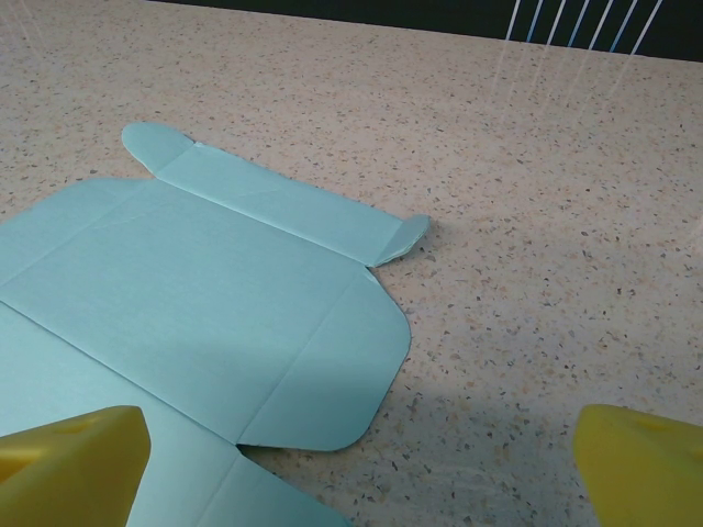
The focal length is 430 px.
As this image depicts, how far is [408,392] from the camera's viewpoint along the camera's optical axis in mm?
177

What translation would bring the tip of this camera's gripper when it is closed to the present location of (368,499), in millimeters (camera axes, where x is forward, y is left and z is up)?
(58, -4, -47)

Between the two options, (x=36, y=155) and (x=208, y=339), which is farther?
(x=36, y=155)

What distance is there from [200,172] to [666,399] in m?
0.263

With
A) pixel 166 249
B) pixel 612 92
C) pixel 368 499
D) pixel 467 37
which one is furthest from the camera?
pixel 467 37

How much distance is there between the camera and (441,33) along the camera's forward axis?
39.6 cm

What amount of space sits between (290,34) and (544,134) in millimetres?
239

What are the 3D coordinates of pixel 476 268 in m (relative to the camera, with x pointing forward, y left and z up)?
(0.220, -0.063, 0.000)

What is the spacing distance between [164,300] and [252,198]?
7.8 cm

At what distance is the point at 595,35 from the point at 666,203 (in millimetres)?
206

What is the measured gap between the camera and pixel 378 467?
158 mm

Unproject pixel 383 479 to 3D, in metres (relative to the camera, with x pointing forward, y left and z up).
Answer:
(0.156, -0.011, -0.077)

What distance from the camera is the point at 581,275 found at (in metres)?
0.219

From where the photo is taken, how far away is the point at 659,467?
69 mm

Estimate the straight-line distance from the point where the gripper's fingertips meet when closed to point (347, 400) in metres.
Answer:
0.083

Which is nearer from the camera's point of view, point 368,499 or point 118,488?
point 118,488

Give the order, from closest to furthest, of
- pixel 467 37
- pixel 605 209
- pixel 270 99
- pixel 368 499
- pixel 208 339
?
1. pixel 368 499
2. pixel 208 339
3. pixel 605 209
4. pixel 270 99
5. pixel 467 37

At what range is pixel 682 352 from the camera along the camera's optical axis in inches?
7.56

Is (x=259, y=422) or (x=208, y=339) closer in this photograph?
(x=259, y=422)

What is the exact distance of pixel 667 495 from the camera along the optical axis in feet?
0.220

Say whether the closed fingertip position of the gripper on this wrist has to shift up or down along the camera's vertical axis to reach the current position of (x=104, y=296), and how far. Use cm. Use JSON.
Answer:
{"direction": "up", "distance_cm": 2.1}

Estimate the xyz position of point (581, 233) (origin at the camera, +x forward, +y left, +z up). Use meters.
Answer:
(0.238, -0.127, 0.019)

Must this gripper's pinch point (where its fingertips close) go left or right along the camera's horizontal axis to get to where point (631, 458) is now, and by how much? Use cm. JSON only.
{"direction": "right", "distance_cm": 4.8}

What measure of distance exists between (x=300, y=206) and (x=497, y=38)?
28.2 cm

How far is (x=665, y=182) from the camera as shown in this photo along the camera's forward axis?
26.8cm

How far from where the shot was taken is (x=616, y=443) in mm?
79

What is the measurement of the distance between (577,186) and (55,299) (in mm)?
293
